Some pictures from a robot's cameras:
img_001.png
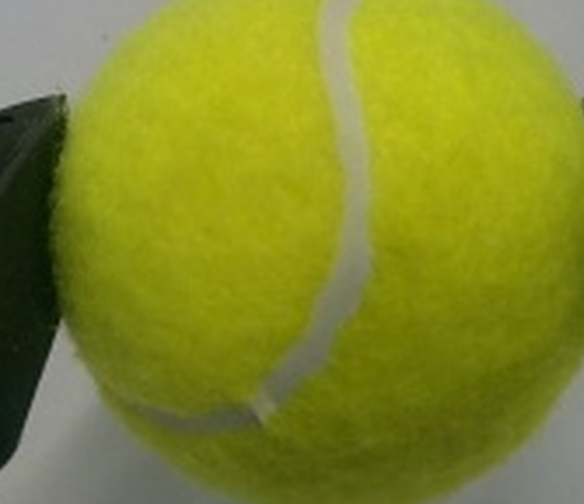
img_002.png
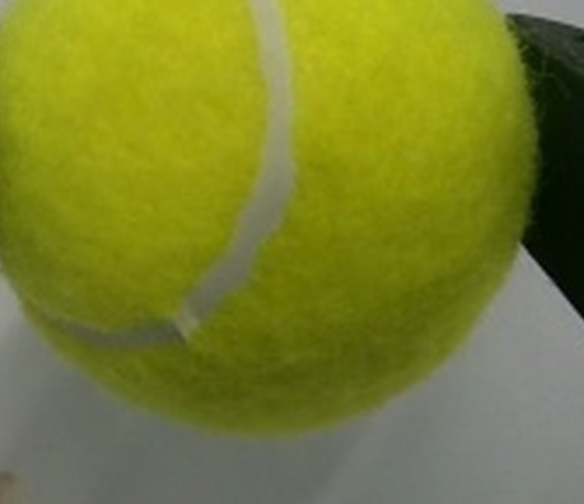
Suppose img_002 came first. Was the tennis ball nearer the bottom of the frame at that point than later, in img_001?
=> no
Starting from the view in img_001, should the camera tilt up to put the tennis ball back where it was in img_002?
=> no
